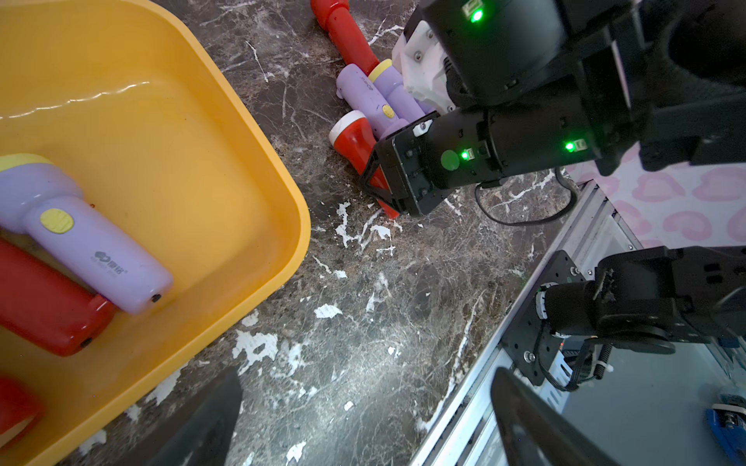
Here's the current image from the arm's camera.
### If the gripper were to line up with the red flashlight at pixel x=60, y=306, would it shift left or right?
Left, no doubt.

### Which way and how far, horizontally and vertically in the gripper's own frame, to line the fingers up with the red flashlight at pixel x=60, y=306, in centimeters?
The alignment correction needed for the red flashlight at pixel x=60, y=306 in the end effector's frame is 19.0 centimeters left and 2.5 centimeters down.

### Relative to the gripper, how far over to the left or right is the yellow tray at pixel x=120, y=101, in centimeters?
22.1 centimeters left to line up with the yellow tray at pixel x=120, y=101.

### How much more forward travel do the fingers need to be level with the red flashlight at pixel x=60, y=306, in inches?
About 2.5 inches, forward only.

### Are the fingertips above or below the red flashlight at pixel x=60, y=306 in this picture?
In the picture, the fingertips are below the red flashlight at pixel x=60, y=306.

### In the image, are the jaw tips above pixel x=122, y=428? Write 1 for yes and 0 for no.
1.

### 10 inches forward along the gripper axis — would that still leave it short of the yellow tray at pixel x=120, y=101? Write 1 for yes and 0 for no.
0

